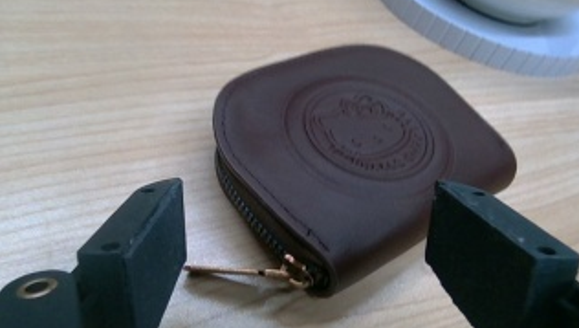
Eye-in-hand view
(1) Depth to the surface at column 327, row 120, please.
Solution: Around 14.9 centimeters
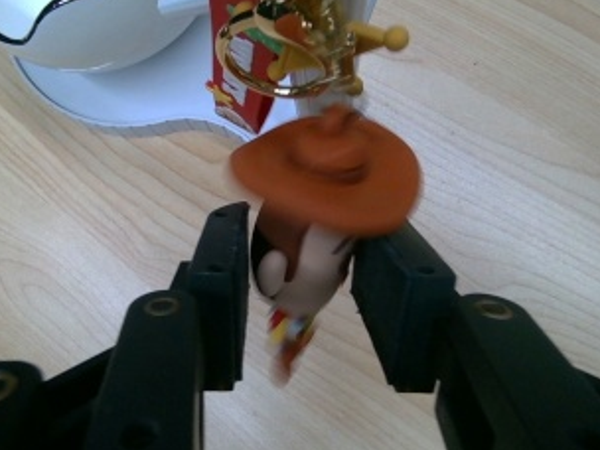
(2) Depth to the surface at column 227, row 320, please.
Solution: Around 7.7 centimeters
